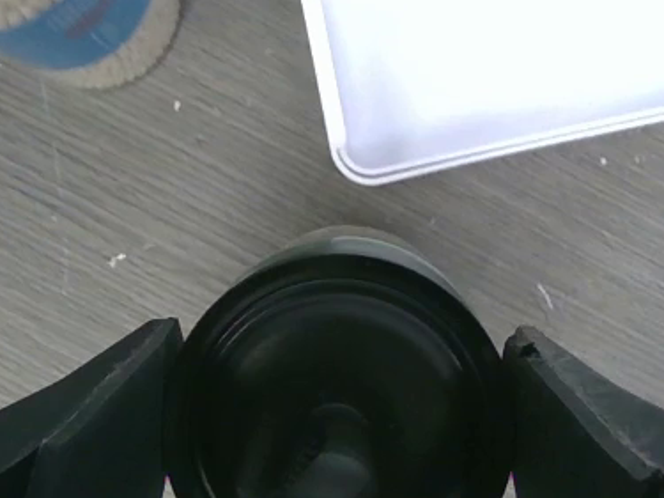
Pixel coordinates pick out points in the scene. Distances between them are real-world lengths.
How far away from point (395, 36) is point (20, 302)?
16.0 cm

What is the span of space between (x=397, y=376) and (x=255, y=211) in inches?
5.92

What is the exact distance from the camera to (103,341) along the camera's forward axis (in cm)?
27.1

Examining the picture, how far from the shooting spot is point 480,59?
10.19 inches

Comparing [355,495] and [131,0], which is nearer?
[355,495]

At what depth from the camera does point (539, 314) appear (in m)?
0.27

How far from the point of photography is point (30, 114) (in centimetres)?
26.7

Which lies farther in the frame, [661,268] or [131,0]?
[661,268]

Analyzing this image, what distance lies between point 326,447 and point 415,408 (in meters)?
0.03

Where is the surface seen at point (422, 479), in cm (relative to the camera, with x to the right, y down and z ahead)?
(1.5, 3.8, 12.5)

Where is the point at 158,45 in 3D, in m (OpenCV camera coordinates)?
(-0.057, -0.067, 0.255)

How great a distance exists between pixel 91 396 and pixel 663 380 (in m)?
0.22

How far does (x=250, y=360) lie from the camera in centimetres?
12.8

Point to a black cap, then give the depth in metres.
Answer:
(337,495), 0.093 metres

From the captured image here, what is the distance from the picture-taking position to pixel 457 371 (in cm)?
12.6

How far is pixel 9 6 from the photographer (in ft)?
0.55

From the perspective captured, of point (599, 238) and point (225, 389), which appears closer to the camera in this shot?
point (225, 389)

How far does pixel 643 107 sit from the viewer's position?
10.18 inches
